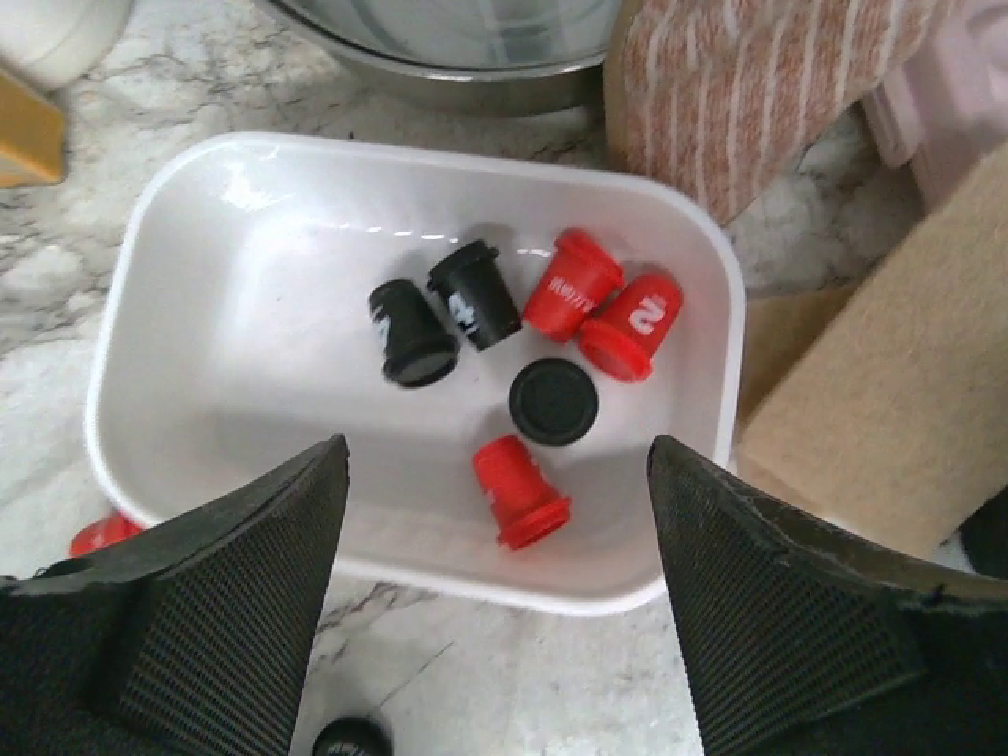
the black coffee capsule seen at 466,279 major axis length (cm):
4
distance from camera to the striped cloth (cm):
25
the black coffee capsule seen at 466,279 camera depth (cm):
27
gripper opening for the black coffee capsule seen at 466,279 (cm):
3
